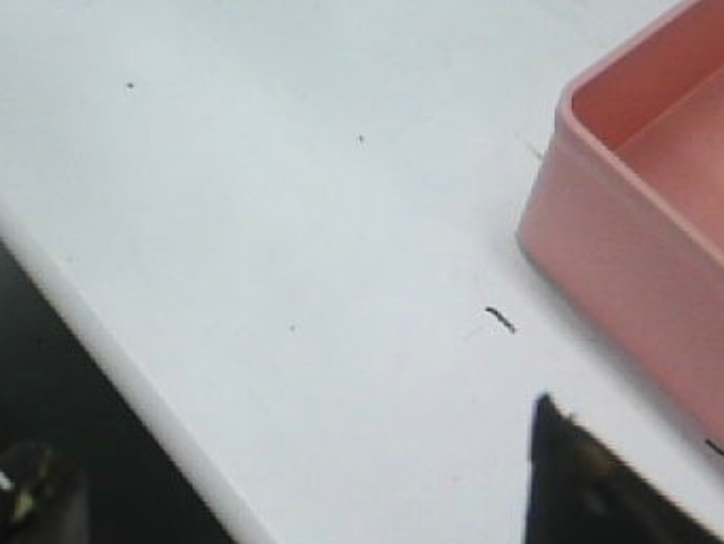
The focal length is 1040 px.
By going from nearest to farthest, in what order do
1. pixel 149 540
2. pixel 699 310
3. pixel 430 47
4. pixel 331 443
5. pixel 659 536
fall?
pixel 659 536 → pixel 699 310 → pixel 331 443 → pixel 430 47 → pixel 149 540

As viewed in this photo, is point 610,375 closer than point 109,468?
Yes

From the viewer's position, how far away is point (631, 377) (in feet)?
1.44

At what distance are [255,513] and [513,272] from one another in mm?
149

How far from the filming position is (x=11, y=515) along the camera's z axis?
0.09 m

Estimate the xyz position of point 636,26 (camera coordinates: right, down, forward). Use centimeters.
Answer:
(13.1, -11.9, 51.2)

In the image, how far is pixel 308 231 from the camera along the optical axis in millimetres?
444

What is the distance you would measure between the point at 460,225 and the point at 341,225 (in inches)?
2.03

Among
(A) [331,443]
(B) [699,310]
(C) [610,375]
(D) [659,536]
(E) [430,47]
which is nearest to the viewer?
(D) [659,536]

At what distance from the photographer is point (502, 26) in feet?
1.65

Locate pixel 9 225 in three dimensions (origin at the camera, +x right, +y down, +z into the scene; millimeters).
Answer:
(-148, -19, 427)

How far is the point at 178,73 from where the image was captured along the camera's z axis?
0.47 metres

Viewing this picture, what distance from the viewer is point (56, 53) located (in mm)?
461

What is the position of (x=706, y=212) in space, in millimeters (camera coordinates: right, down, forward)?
(149, -26, 468)

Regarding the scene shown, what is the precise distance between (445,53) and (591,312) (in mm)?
142

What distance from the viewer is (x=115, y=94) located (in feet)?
1.50

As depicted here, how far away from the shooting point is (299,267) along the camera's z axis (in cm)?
43.6

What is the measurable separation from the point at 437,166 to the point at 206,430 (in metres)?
0.16

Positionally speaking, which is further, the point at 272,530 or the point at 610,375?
the point at 610,375

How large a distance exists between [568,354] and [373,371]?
0.08m

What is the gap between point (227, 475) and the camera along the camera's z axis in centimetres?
39.6

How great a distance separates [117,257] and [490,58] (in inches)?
7.84

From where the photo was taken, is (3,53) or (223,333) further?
(3,53)
